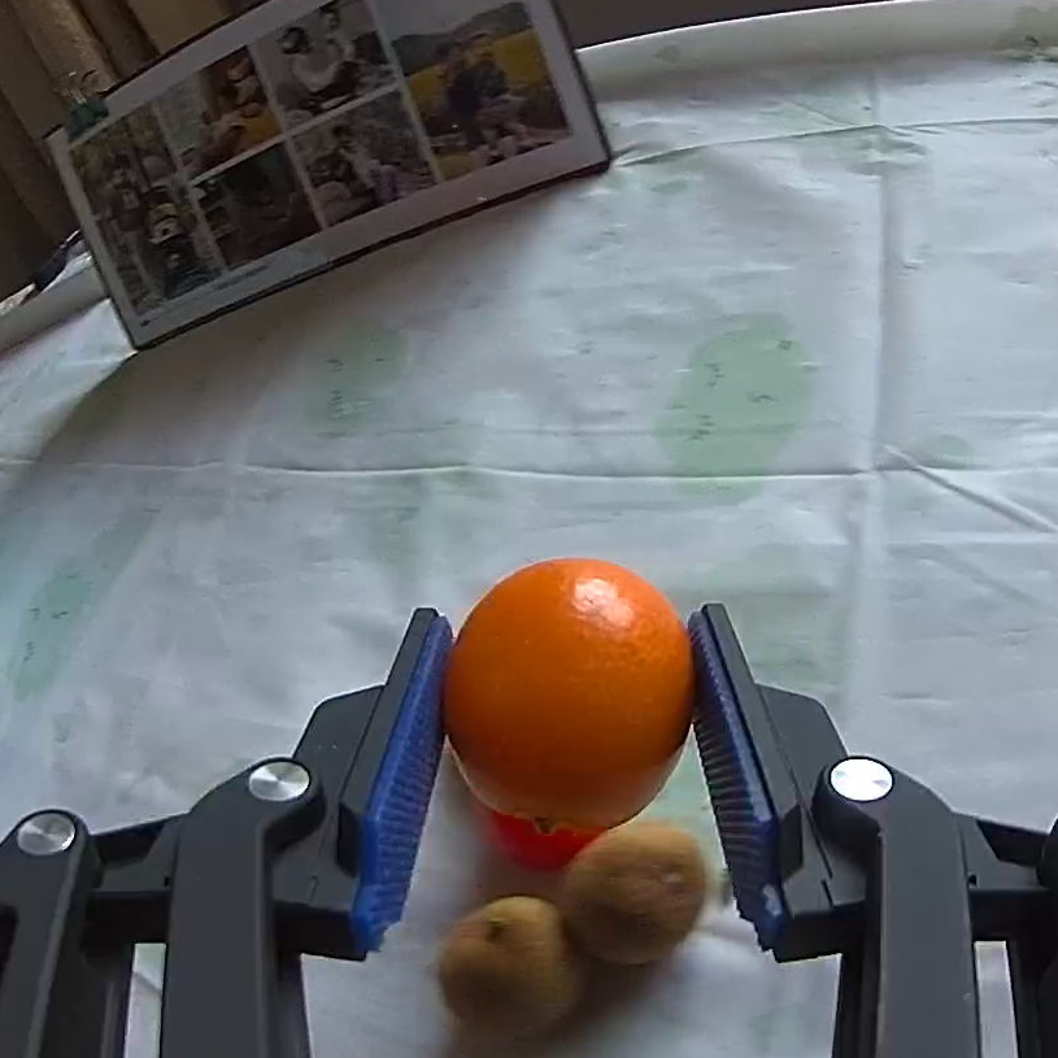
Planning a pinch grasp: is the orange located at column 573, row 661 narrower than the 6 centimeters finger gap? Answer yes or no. yes
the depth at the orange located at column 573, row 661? 0.099 meters
